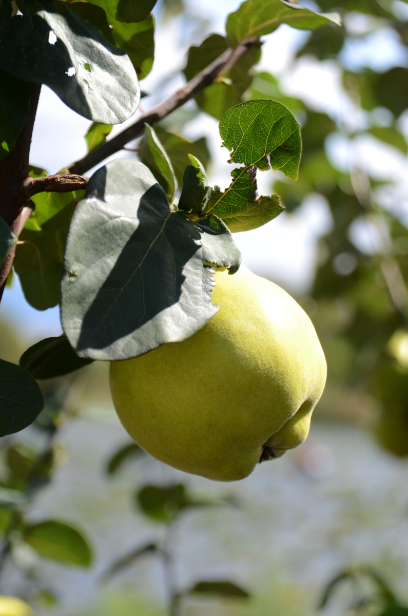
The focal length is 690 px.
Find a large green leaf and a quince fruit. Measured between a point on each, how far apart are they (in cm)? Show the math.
Large green leaf: at (131, 268), depth ≈ 22.7 cm
Quince fruit: at (226, 384), depth ≈ 25.7 cm
Difference in the image plane ≈ 5.2 cm
Depth difference = 25.7 − 22.7 = 3.0 cm
Distance = √(difference in the image plane² + depth difference²) = √(5.2² + 3.0²) = 6.0 cm
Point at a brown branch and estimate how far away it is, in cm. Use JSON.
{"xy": [164, 107], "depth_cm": 31.4}
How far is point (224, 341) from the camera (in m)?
0.26
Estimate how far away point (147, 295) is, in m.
0.23
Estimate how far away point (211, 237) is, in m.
0.25
